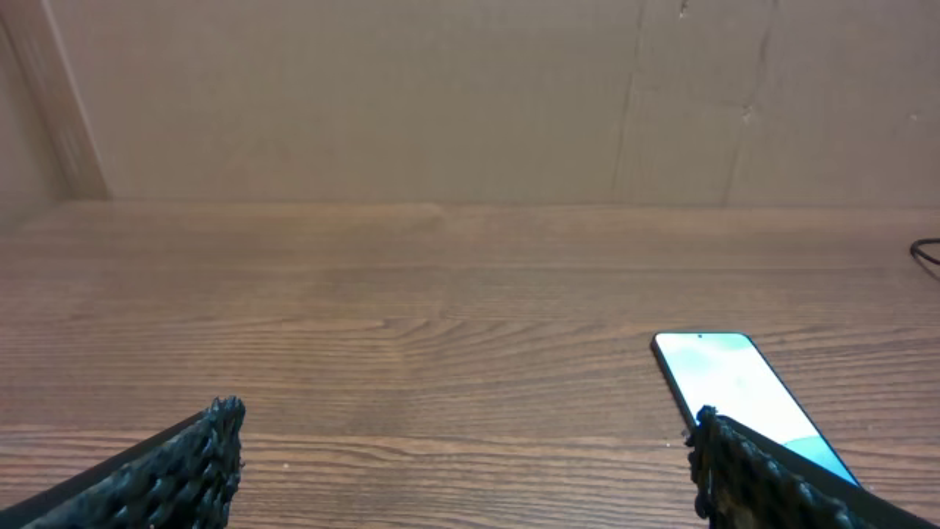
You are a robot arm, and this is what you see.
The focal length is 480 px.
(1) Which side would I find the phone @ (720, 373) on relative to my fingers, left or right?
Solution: right
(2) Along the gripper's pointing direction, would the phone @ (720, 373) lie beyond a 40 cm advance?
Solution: no
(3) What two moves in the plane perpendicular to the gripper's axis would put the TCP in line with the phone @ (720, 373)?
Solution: 17.6 cm to the right and 14.4 cm down
